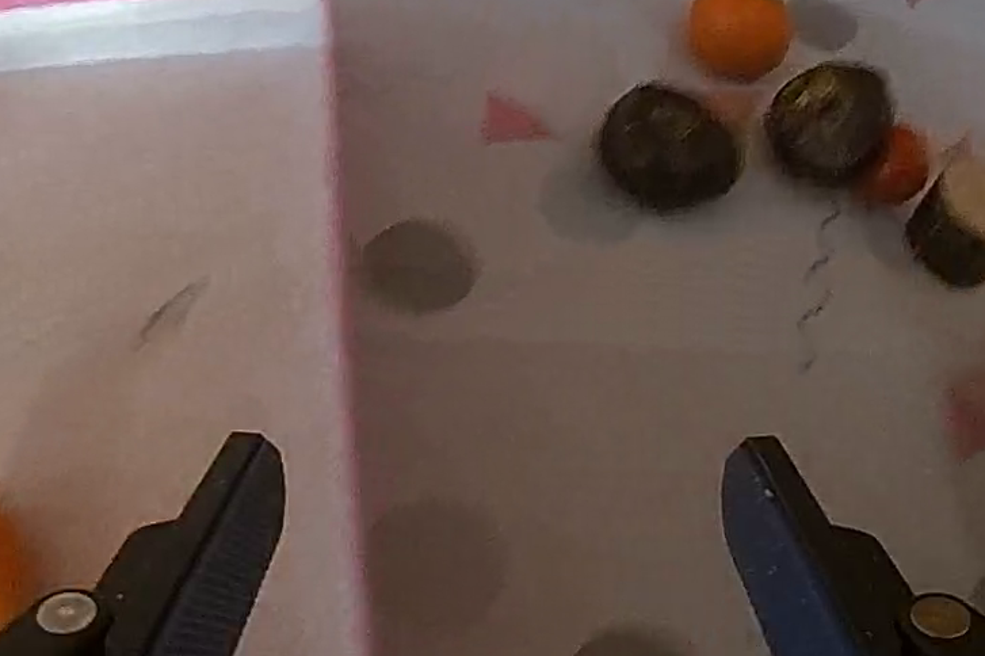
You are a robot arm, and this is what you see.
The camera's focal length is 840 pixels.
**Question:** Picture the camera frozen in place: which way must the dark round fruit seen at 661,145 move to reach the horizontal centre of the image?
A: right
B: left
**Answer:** B: left

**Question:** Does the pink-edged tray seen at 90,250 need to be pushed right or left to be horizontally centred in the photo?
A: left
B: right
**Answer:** B: right

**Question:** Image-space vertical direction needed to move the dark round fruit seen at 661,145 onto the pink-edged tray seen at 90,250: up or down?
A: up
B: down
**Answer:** B: down

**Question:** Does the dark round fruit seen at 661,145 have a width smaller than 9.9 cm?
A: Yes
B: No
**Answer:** A: Yes

